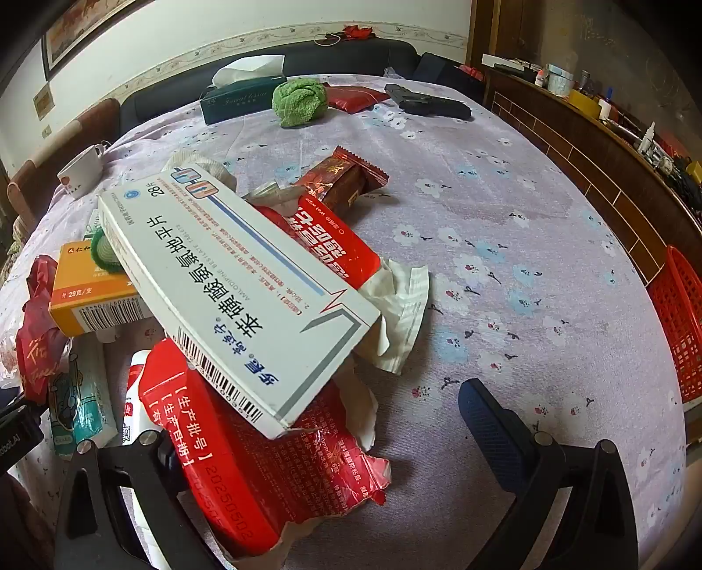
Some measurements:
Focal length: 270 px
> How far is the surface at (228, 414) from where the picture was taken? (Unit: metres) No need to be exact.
I'd estimate 0.07 metres.
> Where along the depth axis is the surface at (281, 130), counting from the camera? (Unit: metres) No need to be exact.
0.28 metres or so.
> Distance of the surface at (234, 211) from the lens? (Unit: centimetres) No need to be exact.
Close to 9 centimetres.
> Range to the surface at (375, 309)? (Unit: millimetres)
It's 90 millimetres away.
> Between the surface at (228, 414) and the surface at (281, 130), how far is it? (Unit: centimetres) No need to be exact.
I'd say 32 centimetres.
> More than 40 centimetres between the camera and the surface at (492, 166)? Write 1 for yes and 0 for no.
0
